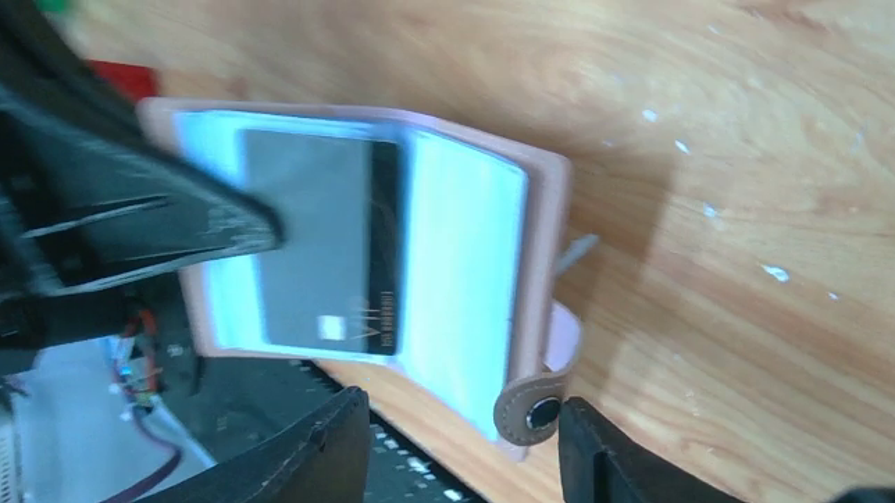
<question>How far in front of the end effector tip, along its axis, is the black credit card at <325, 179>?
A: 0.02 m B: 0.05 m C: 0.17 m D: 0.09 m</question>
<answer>D</answer>
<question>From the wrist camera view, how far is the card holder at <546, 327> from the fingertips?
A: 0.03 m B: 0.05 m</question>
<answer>B</answer>
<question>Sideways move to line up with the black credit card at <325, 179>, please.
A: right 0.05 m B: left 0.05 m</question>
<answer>B</answer>
